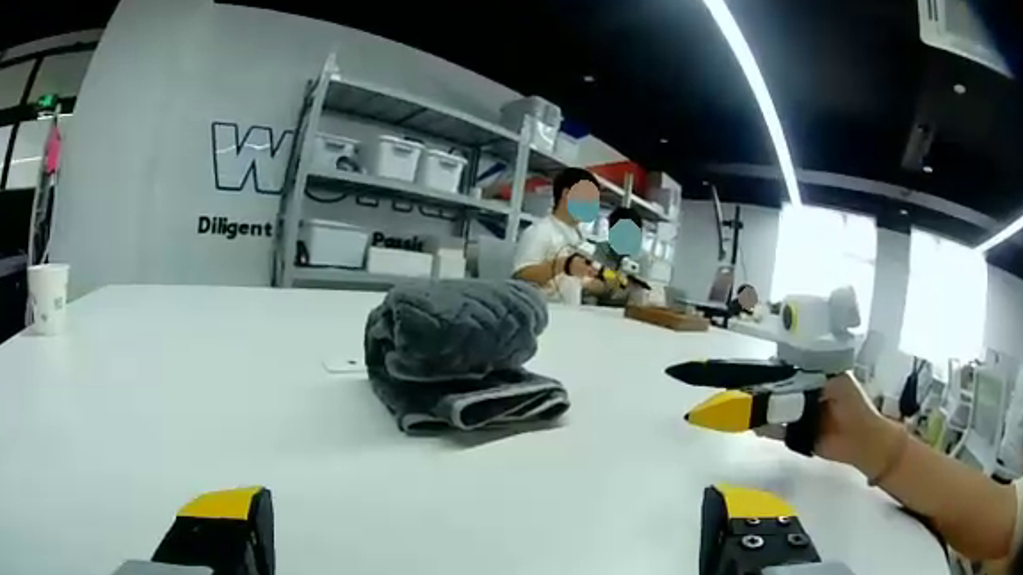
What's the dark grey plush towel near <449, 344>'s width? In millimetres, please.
141 mm.
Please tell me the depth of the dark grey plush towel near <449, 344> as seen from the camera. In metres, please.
0.252 m.
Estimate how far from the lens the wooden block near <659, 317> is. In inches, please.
50.0 in.
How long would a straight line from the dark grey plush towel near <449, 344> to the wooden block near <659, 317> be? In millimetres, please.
1217 mm.
